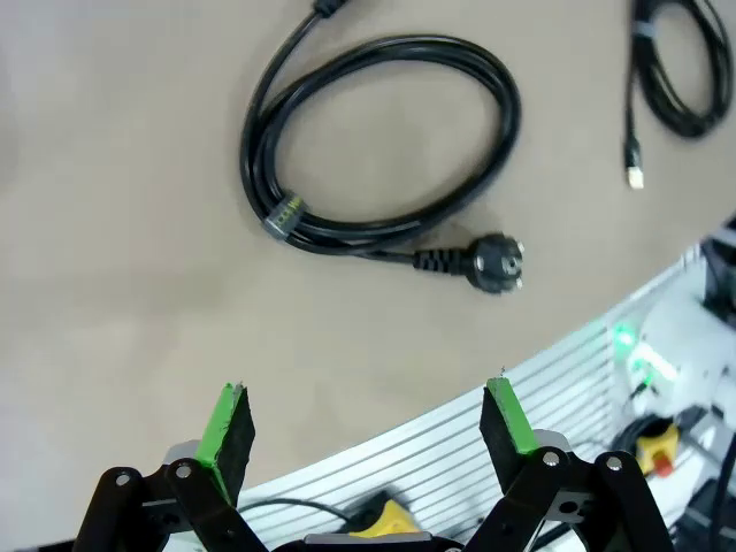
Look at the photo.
How far is the chunky power plug at [496, 263] from the spot at [451, 133]?
A. 15 cm
B. 8 cm
B

Which of these is closer to the viewer: the spot at [708, 135] or the chunky power plug at [496, 263]?
A. the chunky power plug at [496, 263]
B. the spot at [708, 135]
A

If I'm looking through this camera, how far away is the spot at [451, 133]?
A. 49 cm
B. 23 cm
B

distance the spot at [438, 368] and the spot at [75, 51]
A. 46 cm
B. 31 cm
C. 20 cm
B

The spot at [206, 526]: more than 5.5 cm from the lens or not?
A. Yes
B. No
A

Compute the depth of the spot at [585, 230] in camera coordinates.
A. 27 cm
B. 9 cm
C. 16 cm
A

distance camera the spot at [438, 368]
A. 28 cm
B. 270 cm
C. 60 cm
D. 127 cm
A

